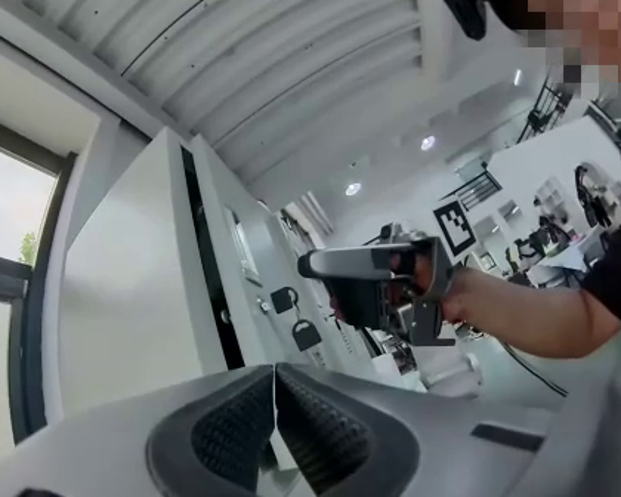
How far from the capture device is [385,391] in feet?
0.253

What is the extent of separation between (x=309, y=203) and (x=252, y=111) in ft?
14.817

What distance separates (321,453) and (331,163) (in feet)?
5.857

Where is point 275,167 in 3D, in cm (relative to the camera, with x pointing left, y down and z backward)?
(27.8, -67.9, -180.1)

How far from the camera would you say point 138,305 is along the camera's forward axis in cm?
18.1

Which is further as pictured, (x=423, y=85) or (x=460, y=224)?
(x=423, y=85)

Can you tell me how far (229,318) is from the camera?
181 mm

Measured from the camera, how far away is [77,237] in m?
0.332

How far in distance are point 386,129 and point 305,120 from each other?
25.25 inches

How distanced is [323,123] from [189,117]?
99.5cm

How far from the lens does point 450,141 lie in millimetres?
5374

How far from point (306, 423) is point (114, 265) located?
296 mm

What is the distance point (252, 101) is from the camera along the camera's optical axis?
126.1 centimetres

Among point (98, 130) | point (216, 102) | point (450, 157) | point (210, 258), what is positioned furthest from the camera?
point (450, 157)

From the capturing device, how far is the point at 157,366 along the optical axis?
150 millimetres

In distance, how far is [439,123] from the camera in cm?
504.0

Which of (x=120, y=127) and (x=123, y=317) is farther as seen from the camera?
(x=120, y=127)

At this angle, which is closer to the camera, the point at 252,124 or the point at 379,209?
the point at 252,124

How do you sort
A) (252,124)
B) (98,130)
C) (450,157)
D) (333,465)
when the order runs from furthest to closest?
(450,157) → (252,124) → (98,130) → (333,465)

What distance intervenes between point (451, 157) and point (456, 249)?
7.262 metres

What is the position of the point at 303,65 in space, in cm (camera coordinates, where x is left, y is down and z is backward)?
(0.5, -115.2, -120.4)

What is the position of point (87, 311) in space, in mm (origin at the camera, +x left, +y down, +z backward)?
(328, 91, -226)

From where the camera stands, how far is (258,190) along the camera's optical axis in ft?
5.983
